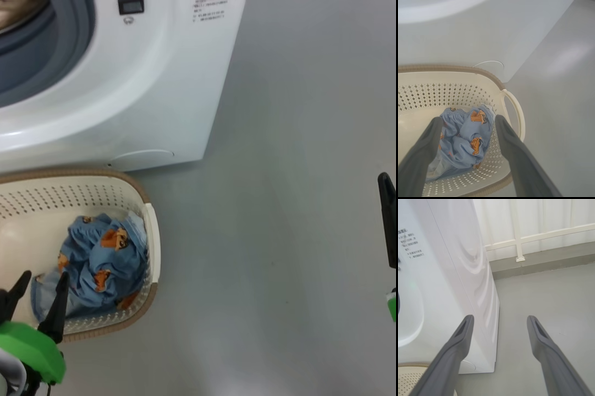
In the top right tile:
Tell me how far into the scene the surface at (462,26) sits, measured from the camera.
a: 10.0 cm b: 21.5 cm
b
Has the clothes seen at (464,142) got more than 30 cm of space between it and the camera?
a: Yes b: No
b
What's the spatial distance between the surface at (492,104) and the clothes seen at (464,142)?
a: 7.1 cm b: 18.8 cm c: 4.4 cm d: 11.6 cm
d
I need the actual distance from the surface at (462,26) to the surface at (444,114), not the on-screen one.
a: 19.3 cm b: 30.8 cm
a
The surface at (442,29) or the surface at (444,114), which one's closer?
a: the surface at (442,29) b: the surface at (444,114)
a
